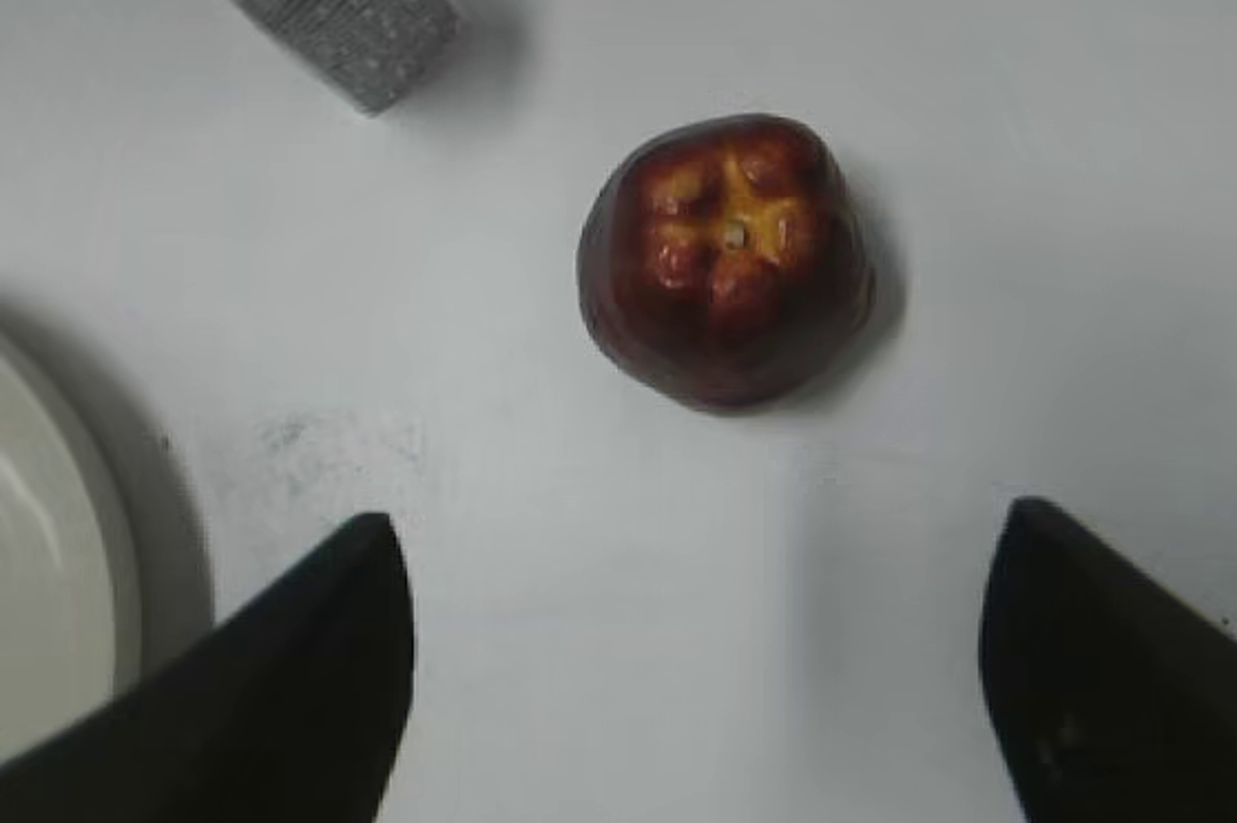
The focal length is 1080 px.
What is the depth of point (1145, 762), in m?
0.084
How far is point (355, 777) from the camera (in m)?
0.104
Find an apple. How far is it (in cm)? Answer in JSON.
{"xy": [724, 259], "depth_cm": 19.8}
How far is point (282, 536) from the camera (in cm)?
28.6
